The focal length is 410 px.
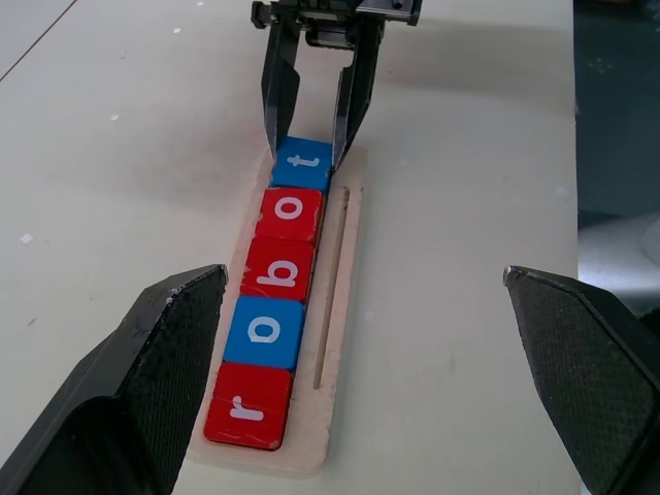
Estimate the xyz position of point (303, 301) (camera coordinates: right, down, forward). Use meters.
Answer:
(-0.012, 0.024, 0.187)

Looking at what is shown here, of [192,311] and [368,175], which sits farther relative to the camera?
[368,175]

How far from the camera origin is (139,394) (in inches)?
2.42

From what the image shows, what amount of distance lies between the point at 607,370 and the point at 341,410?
0.123 m

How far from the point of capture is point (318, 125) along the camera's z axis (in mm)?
250

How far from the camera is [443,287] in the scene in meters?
0.197

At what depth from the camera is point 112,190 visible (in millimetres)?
231

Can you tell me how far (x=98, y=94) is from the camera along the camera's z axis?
0.884ft

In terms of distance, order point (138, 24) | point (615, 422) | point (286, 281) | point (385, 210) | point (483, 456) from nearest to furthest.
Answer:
point (615, 422), point (483, 456), point (286, 281), point (385, 210), point (138, 24)

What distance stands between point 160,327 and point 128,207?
181 mm

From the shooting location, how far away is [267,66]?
21.5 centimetres

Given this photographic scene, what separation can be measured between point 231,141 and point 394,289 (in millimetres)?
132

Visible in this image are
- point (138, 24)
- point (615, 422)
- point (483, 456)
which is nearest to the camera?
point (615, 422)

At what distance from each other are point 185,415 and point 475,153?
0.214m

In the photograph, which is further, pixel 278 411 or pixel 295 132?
pixel 295 132

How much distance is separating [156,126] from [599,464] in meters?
0.267

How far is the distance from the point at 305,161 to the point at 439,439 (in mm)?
148

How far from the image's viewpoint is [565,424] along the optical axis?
0.077 meters

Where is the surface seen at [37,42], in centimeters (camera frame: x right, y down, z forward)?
(-21.7, -15.3, 30.1)

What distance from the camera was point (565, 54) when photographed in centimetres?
27.7

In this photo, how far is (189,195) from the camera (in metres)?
0.228

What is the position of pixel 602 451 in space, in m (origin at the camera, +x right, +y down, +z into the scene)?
(0.045, 0.033, 0.066)

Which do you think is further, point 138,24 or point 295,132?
point 138,24
